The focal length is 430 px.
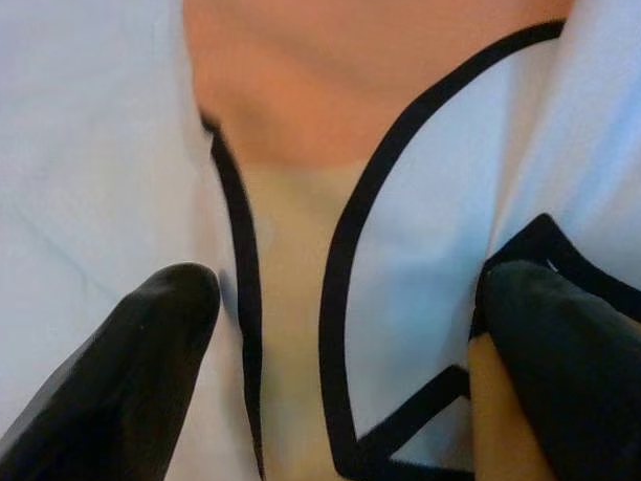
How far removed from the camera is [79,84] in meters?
0.190

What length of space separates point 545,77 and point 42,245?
0.580 feet

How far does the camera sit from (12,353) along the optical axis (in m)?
0.148

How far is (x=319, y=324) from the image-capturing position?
0.104m

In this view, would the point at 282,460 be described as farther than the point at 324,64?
No

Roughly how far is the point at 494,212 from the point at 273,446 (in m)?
0.077

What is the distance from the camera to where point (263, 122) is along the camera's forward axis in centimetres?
12.3

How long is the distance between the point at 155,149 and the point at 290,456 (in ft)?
0.399

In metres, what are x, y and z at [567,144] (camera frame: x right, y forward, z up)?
(0.055, 0.094, 0.022)

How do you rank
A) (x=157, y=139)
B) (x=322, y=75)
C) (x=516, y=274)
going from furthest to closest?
(x=157, y=139)
(x=322, y=75)
(x=516, y=274)

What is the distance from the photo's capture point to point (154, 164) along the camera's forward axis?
16.1 centimetres

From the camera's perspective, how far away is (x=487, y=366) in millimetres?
88

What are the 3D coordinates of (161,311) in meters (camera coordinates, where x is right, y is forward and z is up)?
(-0.028, 0.075, -0.013)

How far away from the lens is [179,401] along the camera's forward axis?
7.8cm

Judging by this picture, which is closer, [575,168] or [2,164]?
[575,168]

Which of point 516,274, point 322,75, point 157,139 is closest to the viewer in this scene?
point 516,274

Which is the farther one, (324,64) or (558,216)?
(324,64)

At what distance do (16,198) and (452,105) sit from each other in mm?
174

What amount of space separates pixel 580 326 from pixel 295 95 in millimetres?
90

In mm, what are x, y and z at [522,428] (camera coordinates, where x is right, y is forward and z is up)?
(37, 77, -35)

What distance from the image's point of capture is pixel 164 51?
181 mm

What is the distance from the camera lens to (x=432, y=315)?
0.099 m

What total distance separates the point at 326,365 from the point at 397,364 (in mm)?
17
